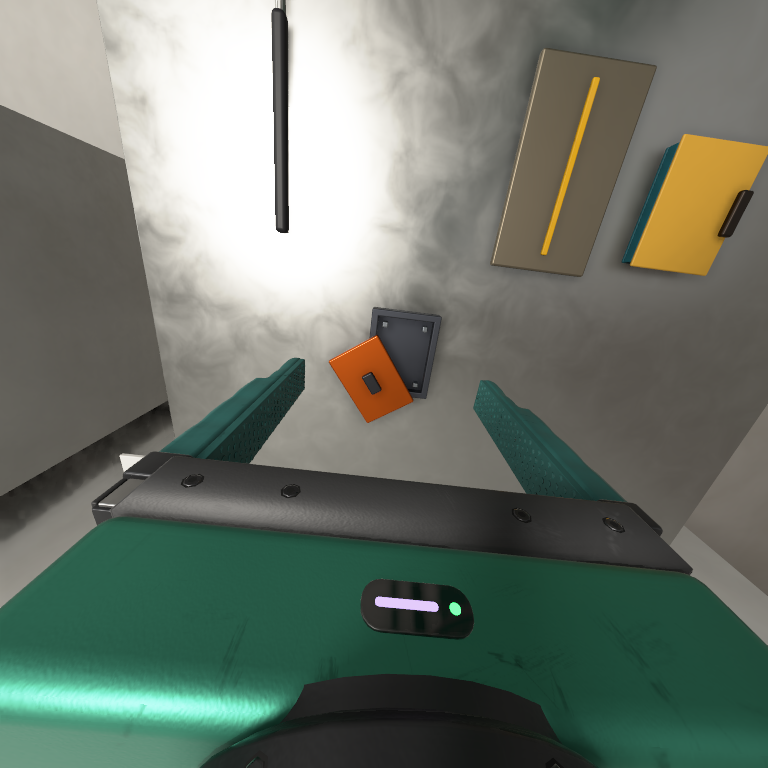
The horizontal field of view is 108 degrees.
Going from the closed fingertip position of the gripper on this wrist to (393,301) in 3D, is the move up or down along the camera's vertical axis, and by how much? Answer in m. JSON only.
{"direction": "up", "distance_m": 0.122}

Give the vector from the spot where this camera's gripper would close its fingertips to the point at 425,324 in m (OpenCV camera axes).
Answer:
(0.056, -0.089, 0.205)

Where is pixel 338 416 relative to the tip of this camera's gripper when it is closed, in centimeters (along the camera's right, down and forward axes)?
(-8.4, 5.6, 27.2)

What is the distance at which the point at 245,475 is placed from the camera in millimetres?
72

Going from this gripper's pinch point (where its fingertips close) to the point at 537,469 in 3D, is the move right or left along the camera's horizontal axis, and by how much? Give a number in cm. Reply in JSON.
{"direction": "right", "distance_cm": 6.2}

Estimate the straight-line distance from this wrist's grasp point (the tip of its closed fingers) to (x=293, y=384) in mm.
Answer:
70

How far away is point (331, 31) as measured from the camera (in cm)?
30.6

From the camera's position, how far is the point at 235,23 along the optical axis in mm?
304

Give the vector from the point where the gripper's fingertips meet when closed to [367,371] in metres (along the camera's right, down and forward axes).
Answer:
(-0.030, -0.019, 0.210)

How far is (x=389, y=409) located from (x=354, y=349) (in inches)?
4.33

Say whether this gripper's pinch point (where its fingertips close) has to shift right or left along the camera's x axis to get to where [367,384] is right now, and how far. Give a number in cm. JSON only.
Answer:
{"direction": "left", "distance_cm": 3.0}

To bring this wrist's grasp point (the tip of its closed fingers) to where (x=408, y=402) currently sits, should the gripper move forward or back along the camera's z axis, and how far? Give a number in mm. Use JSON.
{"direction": "forward", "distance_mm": 228}

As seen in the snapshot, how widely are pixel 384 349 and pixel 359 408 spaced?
0.10 metres

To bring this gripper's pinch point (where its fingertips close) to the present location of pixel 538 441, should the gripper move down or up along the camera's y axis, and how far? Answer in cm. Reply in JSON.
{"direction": "down", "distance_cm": 2.7}

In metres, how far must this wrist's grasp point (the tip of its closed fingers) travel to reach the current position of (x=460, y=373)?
0.27

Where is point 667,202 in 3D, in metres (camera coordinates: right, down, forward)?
(0.347, -0.222, 0.340)

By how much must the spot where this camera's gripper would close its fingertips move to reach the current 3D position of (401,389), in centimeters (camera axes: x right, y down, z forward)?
(2.1, 0.8, 22.0)

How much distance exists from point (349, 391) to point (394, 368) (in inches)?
3.09

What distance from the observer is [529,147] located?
1.094ft

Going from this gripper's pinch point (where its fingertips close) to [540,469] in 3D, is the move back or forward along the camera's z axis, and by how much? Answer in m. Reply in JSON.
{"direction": "back", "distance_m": 0.086}
